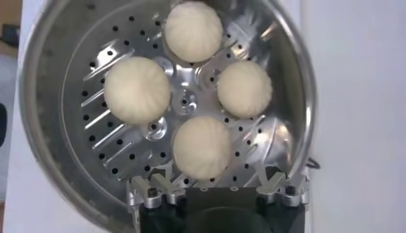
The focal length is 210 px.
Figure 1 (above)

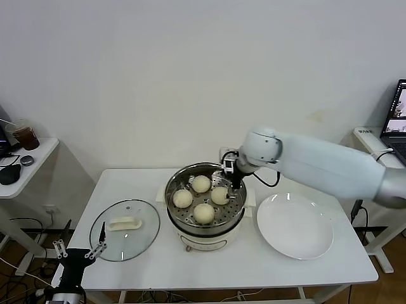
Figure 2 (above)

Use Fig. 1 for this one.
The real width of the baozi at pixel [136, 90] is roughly 7.1cm.
